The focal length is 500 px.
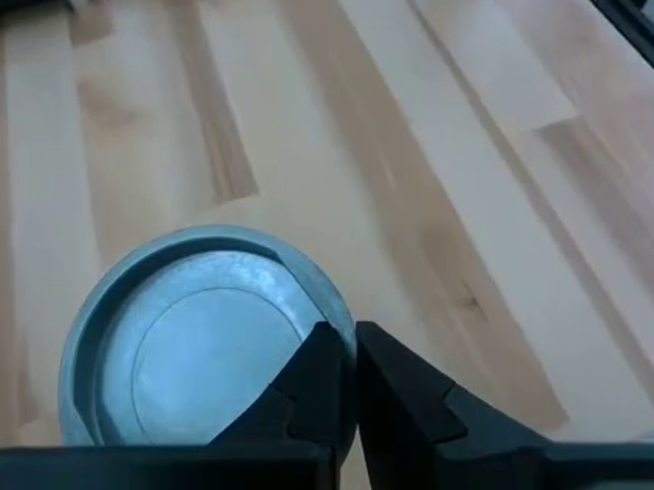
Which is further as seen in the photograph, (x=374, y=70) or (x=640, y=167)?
(x=374, y=70)

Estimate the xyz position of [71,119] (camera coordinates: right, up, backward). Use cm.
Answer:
(-14.7, 7.2, -28.2)

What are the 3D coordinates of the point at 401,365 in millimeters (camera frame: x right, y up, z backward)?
(12, -20, -83)

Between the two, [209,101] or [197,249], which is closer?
[197,249]

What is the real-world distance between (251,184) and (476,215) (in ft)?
0.366

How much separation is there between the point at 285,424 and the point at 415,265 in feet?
0.574

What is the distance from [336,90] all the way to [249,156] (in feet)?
0.207

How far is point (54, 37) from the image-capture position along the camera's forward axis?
31.6 cm

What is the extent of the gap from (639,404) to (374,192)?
141 millimetres

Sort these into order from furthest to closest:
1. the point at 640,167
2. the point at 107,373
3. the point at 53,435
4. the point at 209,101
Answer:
the point at 209,101 > the point at 640,167 > the point at 53,435 > the point at 107,373

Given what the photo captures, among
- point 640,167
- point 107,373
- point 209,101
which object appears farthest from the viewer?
point 209,101

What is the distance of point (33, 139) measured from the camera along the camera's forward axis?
27.7 centimetres

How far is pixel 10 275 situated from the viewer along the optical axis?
0.779ft

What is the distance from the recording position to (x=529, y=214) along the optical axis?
24.0cm

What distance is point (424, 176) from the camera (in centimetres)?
25.2

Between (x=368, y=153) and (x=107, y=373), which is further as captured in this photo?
(x=368, y=153)

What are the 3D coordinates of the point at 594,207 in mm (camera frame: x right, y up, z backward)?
(125, 17, -240)

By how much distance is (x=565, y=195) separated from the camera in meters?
0.244

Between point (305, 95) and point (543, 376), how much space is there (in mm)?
186

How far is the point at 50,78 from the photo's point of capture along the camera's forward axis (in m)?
0.300

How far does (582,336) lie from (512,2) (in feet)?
0.675

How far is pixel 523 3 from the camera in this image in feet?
1.005

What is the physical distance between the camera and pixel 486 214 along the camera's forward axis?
24.1cm
